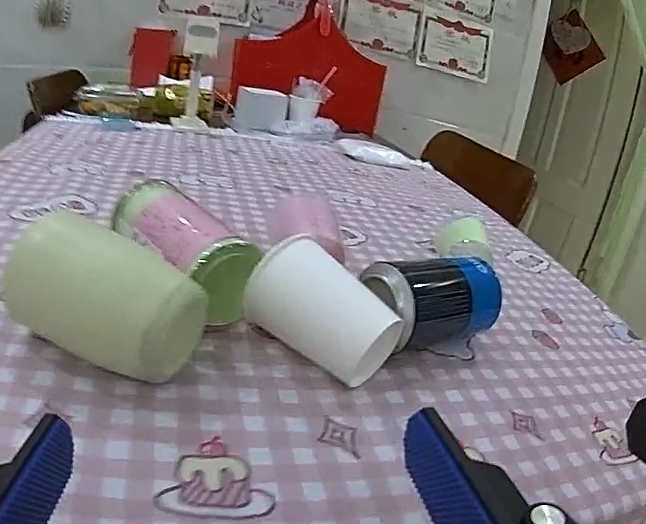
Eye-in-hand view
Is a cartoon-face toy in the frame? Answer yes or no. No.
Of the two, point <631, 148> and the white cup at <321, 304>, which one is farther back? Point <631, 148>.
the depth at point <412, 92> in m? 1.549m.
